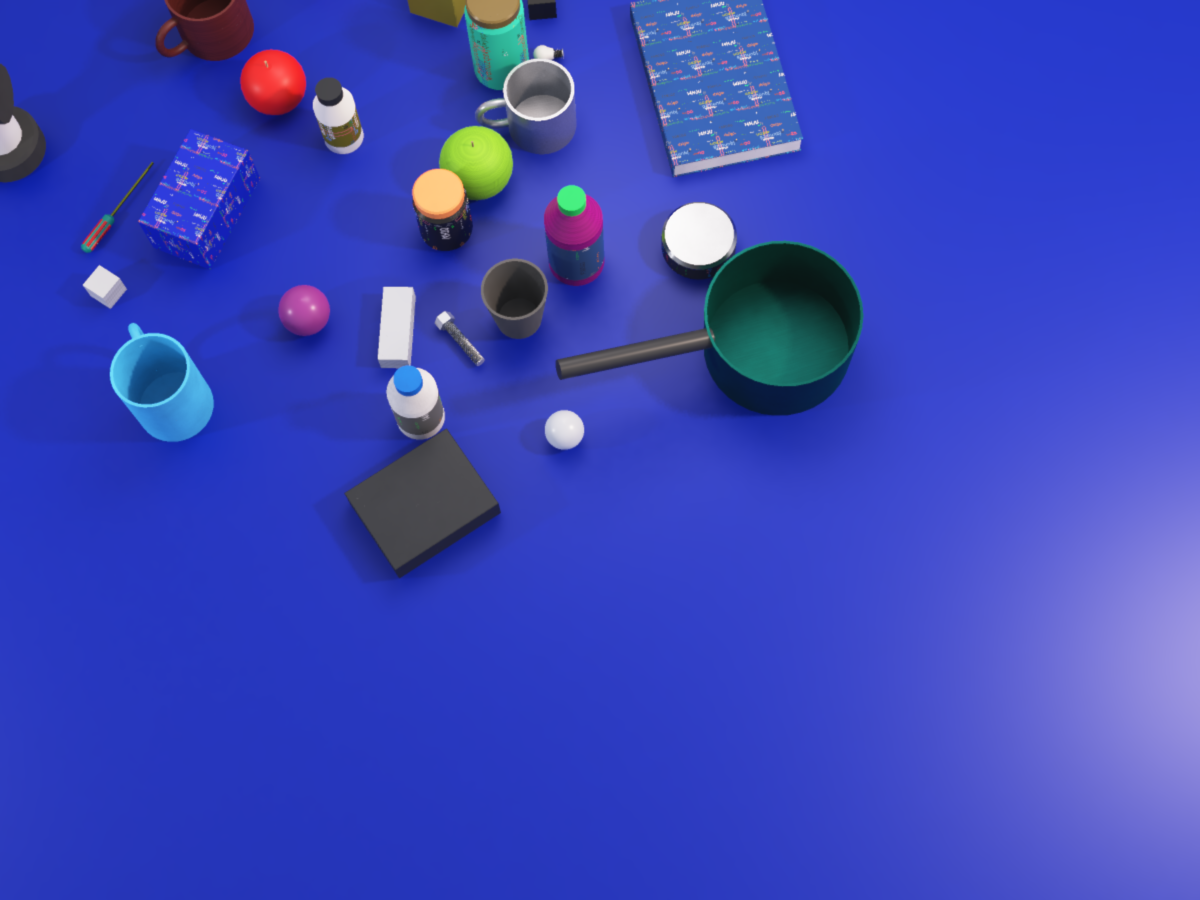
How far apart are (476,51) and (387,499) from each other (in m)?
0.537

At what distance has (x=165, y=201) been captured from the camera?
6.309 ft

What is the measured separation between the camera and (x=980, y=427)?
188.3cm

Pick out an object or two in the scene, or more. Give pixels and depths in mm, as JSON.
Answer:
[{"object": "pot", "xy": [762, 330], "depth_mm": 1923}, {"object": "box", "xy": [423, 503], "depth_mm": 1830}]

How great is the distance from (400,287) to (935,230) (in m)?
0.614

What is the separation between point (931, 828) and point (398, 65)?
3.514 feet

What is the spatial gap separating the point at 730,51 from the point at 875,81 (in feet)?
0.579

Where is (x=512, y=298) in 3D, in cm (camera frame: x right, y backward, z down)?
(-9.9, -194.1, -17.2)

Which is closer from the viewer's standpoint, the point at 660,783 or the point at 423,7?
the point at 660,783

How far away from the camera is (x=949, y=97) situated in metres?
2.021

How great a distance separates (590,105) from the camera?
2028 mm

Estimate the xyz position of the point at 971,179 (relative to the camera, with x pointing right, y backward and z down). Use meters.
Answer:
(0.431, -1.984, -0.314)

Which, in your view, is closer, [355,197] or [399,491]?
[399,491]

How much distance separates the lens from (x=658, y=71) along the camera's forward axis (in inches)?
79.12

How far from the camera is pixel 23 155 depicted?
6.507 ft

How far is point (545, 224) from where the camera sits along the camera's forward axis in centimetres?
185.8

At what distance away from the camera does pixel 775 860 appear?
173.3 centimetres

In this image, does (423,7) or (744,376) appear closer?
(744,376)
